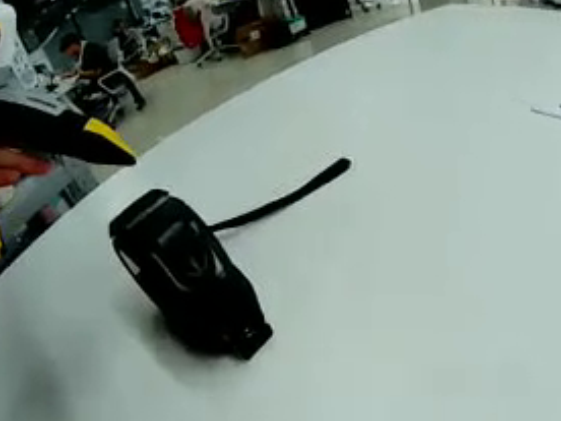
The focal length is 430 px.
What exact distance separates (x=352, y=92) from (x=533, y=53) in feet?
0.901

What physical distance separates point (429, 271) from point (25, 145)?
288 millimetres

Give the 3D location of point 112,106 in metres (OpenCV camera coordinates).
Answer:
(-1.772, -1.164, 4.264)

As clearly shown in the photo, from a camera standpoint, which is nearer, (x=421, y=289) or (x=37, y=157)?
(x=421, y=289)

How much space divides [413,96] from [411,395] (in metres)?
0.371

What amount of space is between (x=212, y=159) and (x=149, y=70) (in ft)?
18.575

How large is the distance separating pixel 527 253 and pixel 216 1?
208.62 inches

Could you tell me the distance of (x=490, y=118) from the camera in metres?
0.377

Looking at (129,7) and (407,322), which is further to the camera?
(129,7)

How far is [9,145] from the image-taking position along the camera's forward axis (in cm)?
27.1

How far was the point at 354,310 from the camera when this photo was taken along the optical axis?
237mm

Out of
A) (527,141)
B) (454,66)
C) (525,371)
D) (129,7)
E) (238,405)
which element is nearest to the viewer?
(525,371)

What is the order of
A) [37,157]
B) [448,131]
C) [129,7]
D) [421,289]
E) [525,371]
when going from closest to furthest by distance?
[525,371], [421,289], [37,157], [448,131], [129,7]

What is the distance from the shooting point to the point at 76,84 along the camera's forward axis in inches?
152.24

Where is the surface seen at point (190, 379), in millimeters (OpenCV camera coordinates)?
(-55, 96, 236)

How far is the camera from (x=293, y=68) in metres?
0.715

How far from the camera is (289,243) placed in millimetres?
309

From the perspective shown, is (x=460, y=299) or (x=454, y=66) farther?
(x=454, y=66)

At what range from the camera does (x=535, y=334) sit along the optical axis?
0.182 metres

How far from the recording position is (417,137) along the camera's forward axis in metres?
0.382

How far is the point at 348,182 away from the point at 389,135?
0.277ft

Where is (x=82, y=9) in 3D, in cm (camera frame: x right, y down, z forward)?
(-285.9, -301.9, 525.3)

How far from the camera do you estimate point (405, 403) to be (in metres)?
0.178
